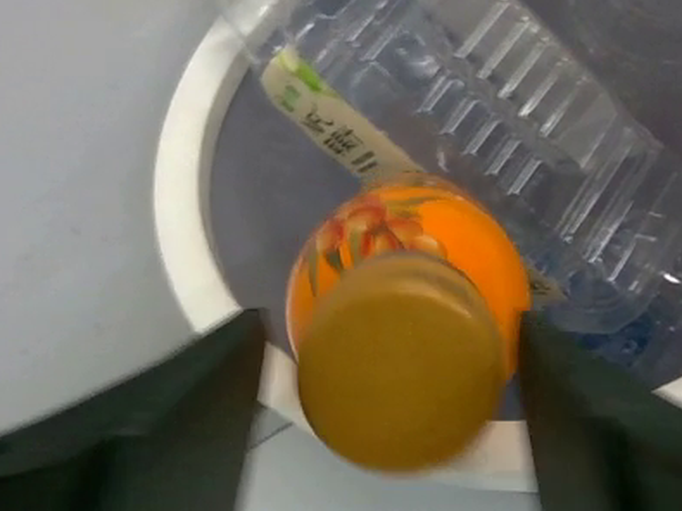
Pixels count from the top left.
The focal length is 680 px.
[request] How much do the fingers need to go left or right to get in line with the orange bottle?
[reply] Right 0.005 meters.
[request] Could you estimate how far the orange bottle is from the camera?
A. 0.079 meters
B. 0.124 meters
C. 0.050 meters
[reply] B
